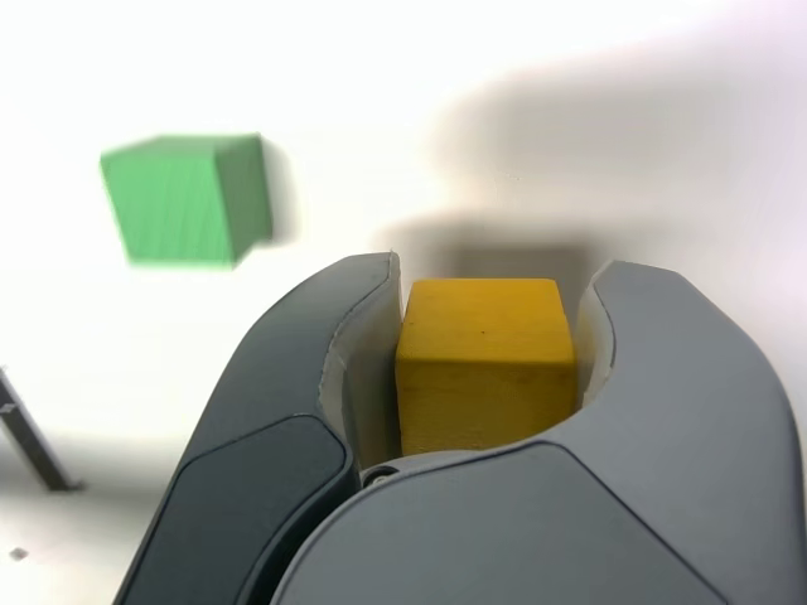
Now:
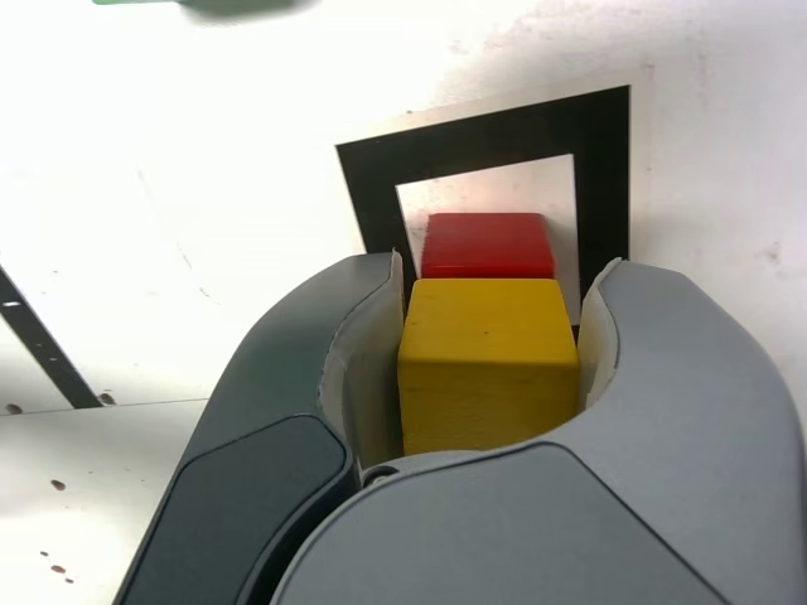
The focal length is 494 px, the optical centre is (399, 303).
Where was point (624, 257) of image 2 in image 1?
hidden
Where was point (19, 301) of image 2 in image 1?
[16, 405]
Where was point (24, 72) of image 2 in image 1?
[57, 252]
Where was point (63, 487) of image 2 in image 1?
[24, 556]
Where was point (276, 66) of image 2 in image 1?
[255, 273]
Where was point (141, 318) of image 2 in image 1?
[123, 427]
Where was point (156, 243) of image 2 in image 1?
[145, 376]
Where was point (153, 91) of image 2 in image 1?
[157, 276]
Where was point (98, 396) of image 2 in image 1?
[74, 483]
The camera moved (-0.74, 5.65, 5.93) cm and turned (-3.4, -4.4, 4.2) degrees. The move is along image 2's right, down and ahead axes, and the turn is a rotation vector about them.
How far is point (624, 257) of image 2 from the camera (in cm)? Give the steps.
In image 1: hidden, so can't triangulate
Estimated depth ≈ 18.1 cm
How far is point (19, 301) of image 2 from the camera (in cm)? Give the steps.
In image 1: (16, 405)
Lens distortion: small
With the camera's turn undone = (16, 405) rotated by (3.4, 4.4, -4.2) degrees = (84, 395)
Shift in y = 395 − 301 = 94 px
Pixels from centre = 395 − 303 = 92 px
Depth = (focal length × move down − pixels from centre × move ahead) ÷ shift = (494 × 5.65 − 92 × 5.93) ÷ 94 = (2791.1 − 545.56) ÷ 94 = 2245.54 ÷ 94 = 23.9 cm
